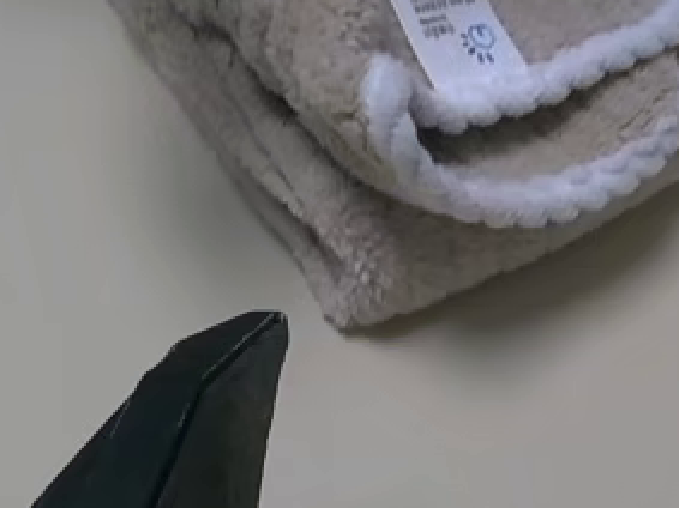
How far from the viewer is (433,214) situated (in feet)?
0.658

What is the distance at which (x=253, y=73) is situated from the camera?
0.224 metres

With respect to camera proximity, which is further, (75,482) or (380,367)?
(380,367)

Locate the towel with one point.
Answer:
[423, 97]

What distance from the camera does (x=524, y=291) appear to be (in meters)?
0.221

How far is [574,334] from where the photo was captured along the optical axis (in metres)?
0.214

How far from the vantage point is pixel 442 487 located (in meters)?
0.190

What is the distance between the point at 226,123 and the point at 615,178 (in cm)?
9.3

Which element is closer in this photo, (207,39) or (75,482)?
(75,482)

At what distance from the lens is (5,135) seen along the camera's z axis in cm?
23.9

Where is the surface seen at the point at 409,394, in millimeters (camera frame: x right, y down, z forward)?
(15, 30, 202)

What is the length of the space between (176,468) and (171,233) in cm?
13.9

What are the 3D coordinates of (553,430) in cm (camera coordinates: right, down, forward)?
(4.6, 3.8, 19.9)

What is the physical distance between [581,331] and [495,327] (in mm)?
20

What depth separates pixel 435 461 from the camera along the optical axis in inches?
7.60

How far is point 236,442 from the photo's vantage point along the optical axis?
107 millimetres

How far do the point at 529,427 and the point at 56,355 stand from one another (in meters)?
0.100
